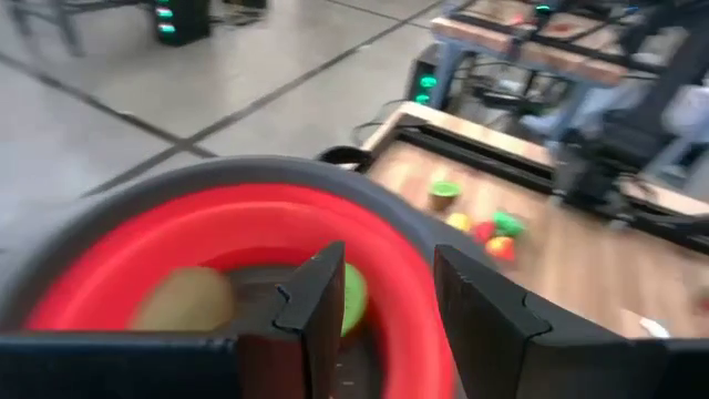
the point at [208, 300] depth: 18.2 cm
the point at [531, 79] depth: 266.0 cm
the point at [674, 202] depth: 66.1 cm
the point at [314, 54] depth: 338.7 cm
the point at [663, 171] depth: 176.3 cm
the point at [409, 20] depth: 471.0 cm
